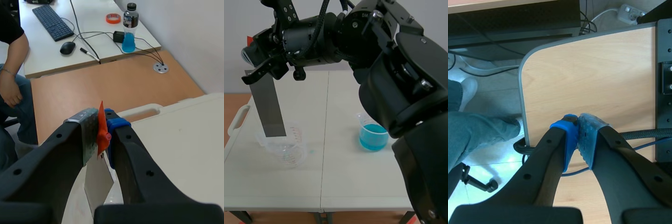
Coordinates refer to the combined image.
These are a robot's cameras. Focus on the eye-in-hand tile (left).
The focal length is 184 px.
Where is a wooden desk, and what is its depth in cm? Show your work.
Position in the image: (119, 86)
Endpoints: (34, 111), (182, 68)
Span in the image = sqrt((182 - 34)^2 + (111 - 68)^2) = 154 px
Physical span: about 68.7 cm
Depth = focal length * physical span / span in the image = 184 * 68.7 / 154 = 82.1 cm
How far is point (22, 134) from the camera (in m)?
1.208
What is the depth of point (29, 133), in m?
1.207
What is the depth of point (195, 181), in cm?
35.6
